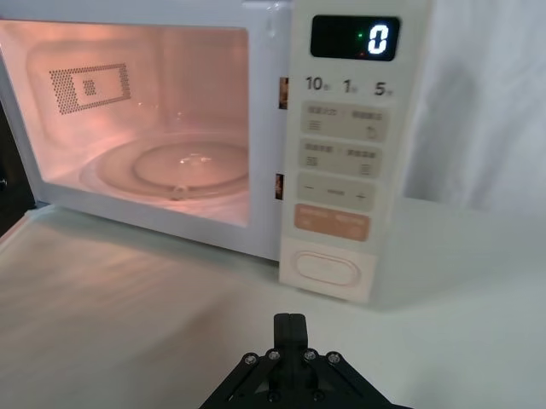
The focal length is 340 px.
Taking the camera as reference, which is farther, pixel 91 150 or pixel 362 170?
pixel 91 150

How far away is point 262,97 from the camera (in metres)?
0.238

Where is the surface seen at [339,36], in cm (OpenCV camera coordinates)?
(4.1, -10.4, 20.3)

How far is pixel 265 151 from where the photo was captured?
256 millimetres

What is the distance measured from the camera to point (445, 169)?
546mm

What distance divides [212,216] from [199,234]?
26 millimetres

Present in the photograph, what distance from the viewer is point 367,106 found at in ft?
0.710

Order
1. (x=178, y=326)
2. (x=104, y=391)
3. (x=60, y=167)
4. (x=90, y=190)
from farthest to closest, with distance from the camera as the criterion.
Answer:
(x=60, y=167)
(x=90, y=190)
(x=178, y=326)
(x=104, y=391)

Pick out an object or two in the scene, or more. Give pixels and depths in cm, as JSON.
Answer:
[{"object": "button", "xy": [326, 268], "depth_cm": 28.5}]

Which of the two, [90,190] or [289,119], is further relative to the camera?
[90,190]

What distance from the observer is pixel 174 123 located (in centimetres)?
59.8

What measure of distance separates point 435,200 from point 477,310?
30.0 centimetres

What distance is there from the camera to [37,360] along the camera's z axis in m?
0.247

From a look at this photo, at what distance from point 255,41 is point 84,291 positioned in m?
0.264

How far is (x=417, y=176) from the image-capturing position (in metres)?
0.567

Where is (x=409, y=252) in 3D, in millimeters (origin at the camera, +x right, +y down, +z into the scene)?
(157, 52, 381)

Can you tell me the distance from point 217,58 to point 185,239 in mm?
324

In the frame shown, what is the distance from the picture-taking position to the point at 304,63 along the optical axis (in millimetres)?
217
